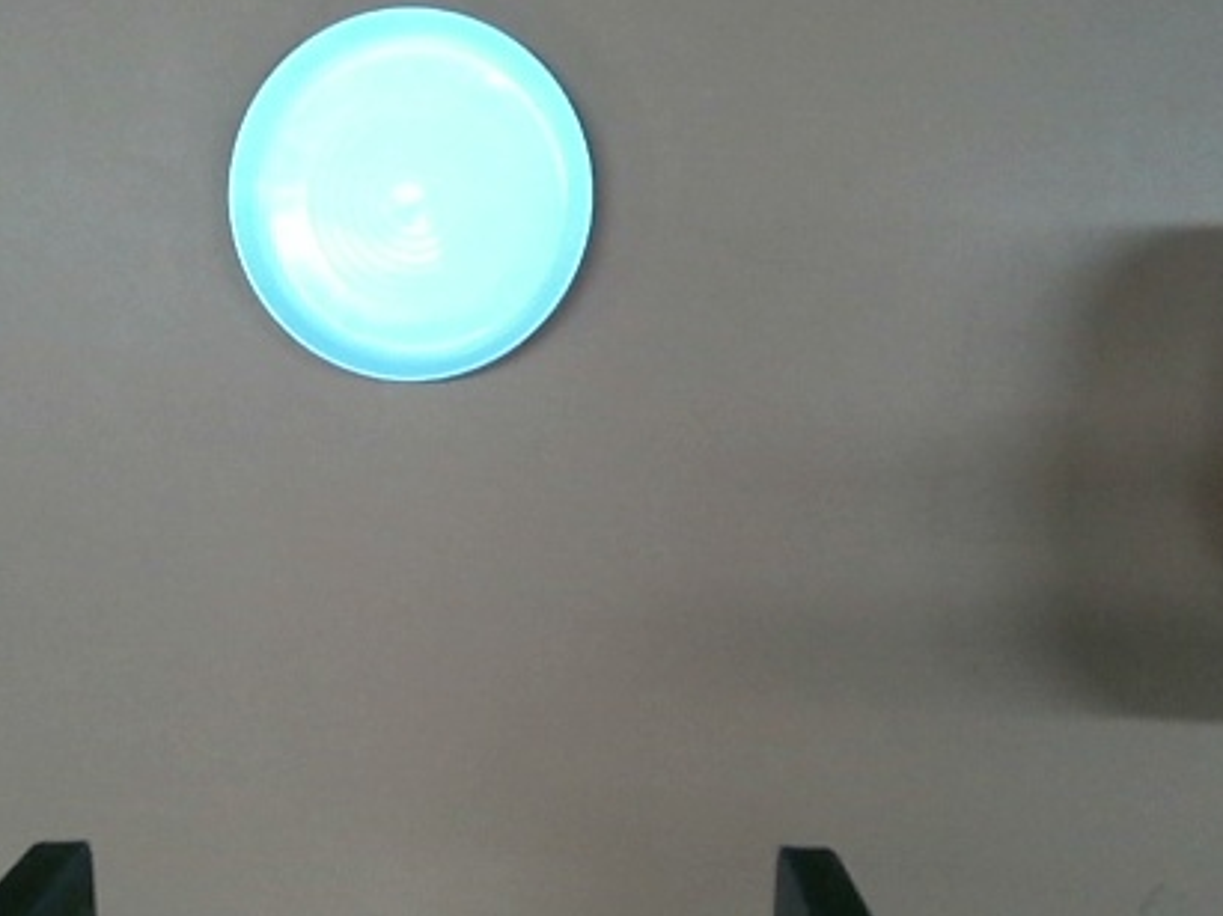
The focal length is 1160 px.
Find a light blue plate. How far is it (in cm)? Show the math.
Location: (415, 188)
Endpoints: (410, 10), (410, 379)
Size in the image = 379 - 10 = 369 px
True size ≈ 18.5 cm
Depth = focal length × true size / size in the image = 1160 × 18.5 / 369 = 58.2 cm
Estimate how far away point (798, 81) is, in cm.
58.1
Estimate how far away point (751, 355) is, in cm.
60.0
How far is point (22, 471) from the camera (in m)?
0.631
